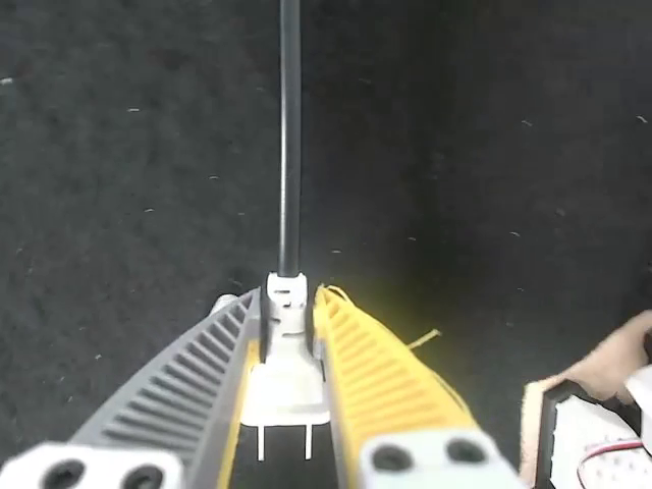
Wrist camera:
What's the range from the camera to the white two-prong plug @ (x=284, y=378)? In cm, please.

The white two-prong plug @ (x=284, y=378) sits about 13.1 cm away.

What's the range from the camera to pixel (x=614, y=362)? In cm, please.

Pixel (x=614, y=362) sits about 21.2 cm away.

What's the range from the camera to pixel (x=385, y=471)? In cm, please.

Pixel (x=385, y=471) sits about 7.1 cm away.

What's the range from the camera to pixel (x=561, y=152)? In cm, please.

Pixel (x=561, y=152) sits about 18.7 cm away.

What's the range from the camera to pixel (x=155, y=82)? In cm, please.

Pixel (x=155, y=82) sits about 17.5 cm away.

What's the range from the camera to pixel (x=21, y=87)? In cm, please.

Pixel (x=21, y=87) sits about 17.4 cm away.

